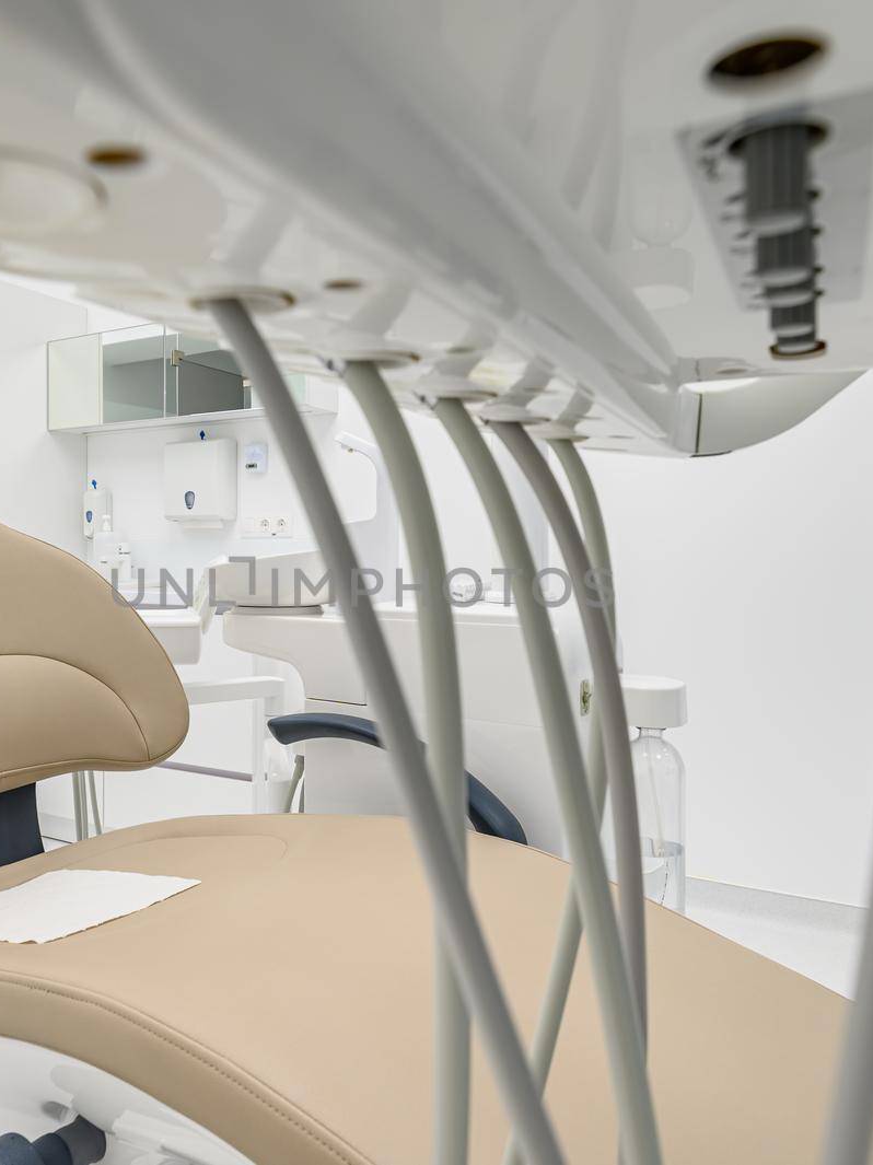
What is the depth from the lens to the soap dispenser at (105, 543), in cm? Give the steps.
Edges: (102, 513), (109, 582)
Real size across the view ≈ 30.1 cm
Apparent size = √((109 − 102)² + (582 − 513)²) = 69 px
Focal length ≈ 850 px
Distance from the camera = focal length × real size / apparent size = 850 × 30.1 / 69 = 370.8 cm
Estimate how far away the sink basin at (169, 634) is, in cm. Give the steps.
Edges: (140, 616), (201, 616)
Real size across the view ≈ 12.2 cm
Apparent size = 201 − 140 = 61 px
Distance from the camera = focal length × real size / apparent size = 850 × 12.2 / 61 = 170.0 cm
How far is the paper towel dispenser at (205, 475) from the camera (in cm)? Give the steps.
Edges: (200, 439), (200, 524)
Real size across the view ≈ 33.8 cm
Apparent size = 524 − 439 = 85 px
Distance from the camera = focal length × real size / apparent size = 850 × 33.8 / 85 = 338.0 cm
